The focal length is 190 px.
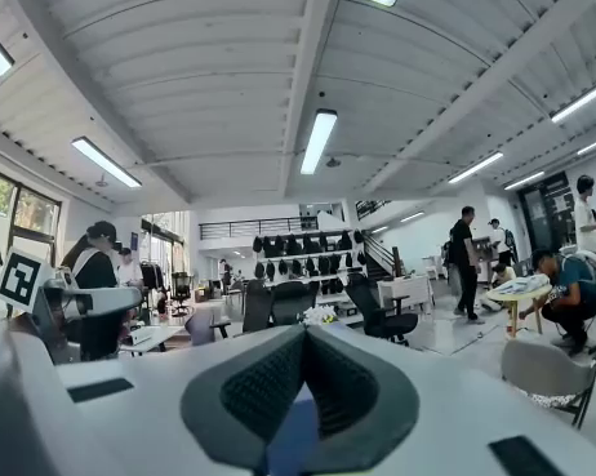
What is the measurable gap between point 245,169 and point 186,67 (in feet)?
6.288

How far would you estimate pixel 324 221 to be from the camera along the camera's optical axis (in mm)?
4780

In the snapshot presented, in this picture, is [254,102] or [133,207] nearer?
[254,102]

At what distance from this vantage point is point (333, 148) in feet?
8.985

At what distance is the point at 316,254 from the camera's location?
3398mm

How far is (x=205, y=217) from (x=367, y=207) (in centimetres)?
425.4

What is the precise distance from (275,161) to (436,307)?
430.1cm

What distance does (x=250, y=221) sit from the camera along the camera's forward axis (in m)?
4.781

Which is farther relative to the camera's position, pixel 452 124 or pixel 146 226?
pixel 146 226

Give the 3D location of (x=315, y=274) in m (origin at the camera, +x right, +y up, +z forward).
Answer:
(0.300, -0.631, 3.352)

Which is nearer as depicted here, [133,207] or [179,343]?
[179,343]

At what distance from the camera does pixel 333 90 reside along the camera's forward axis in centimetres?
167.4

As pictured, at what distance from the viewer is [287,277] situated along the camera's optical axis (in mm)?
3235

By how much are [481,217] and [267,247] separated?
16.678 ft

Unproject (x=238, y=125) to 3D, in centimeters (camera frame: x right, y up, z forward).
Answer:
(-72.1, 131.8, 206.7)

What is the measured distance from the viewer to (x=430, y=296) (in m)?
3.178

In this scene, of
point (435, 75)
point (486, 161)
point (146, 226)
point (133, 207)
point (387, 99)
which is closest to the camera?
point (435, 75)

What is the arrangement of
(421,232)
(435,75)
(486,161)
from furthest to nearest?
(421,232)
(486,161)
(435,75)

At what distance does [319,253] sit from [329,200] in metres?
1.364

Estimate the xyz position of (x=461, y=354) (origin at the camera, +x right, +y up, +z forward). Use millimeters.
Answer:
(1808, -1331, 1595)

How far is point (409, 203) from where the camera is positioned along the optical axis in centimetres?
429.5

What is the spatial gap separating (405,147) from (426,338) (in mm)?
2947

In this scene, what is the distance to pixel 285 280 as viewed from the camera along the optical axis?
322.7 cm
